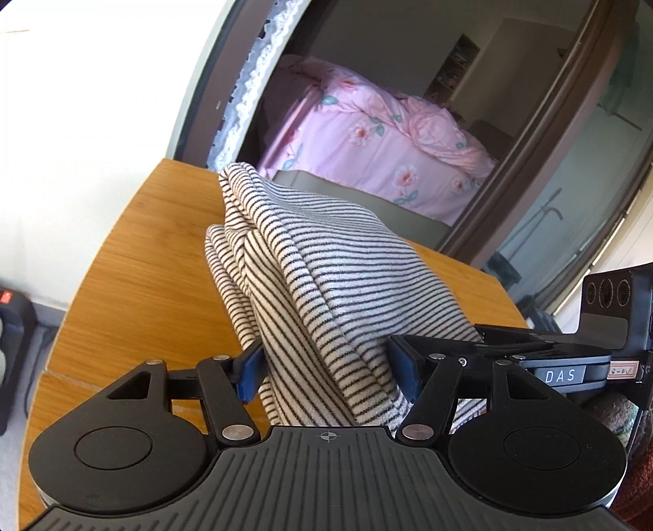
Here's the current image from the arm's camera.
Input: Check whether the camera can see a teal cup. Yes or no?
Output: No.
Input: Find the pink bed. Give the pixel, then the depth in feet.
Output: (368, 139), 4 feet
